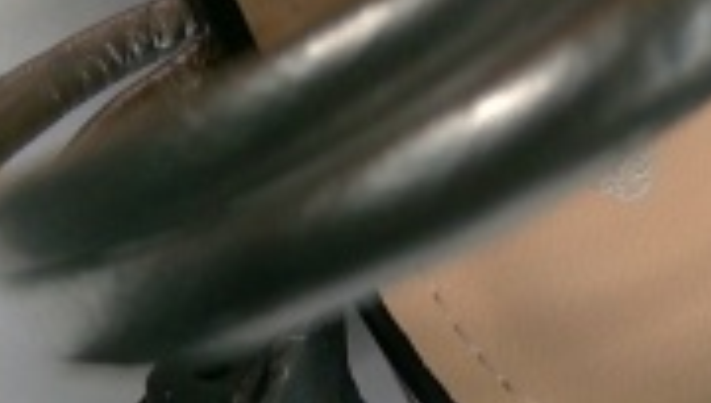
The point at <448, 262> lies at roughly 8 cm from the camera.
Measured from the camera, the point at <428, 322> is 8 cm away.
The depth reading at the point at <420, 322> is 8 cm.
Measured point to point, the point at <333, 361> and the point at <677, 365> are 4 cm apart.
